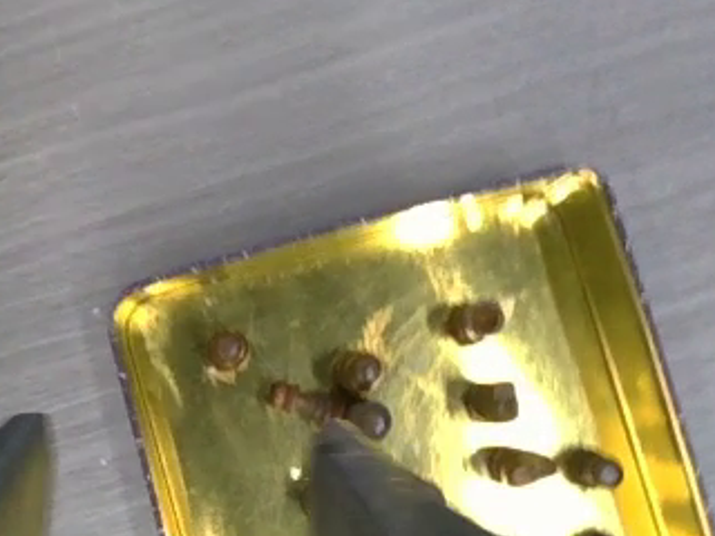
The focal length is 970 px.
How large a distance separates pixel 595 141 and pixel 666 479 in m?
0.13

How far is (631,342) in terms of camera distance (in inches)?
13.93

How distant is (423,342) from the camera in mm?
371

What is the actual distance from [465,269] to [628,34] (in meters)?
0.11

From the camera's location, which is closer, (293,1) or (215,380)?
(215,380)

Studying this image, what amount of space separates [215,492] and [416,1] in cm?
20.6

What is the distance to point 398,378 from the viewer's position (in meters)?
0.37

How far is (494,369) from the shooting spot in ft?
1.22

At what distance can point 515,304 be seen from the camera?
0.38m

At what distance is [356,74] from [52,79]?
120mm

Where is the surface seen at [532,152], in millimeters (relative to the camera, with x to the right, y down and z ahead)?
(65, -43, 389)

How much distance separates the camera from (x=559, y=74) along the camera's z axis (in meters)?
0.39

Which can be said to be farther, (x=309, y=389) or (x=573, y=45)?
(x=573, y=45)

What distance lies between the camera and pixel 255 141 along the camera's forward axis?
37.9 cm

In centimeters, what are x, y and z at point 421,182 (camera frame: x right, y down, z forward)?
(2.3, -3.2, 38.3)

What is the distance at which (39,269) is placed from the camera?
0.36 meters

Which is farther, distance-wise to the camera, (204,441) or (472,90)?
(472,90)
